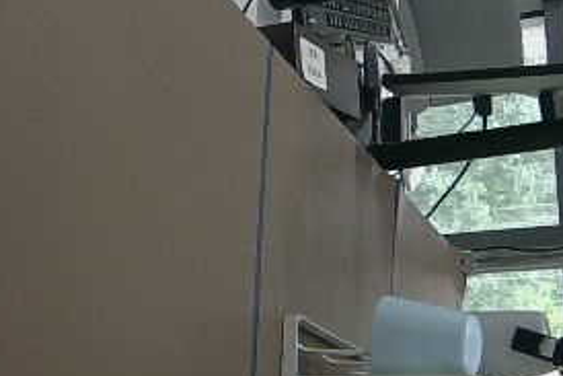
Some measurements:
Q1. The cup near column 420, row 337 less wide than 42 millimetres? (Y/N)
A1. N

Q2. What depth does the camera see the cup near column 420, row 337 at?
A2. About 819 millimetres

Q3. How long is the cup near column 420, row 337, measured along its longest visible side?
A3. About 94 millimetres

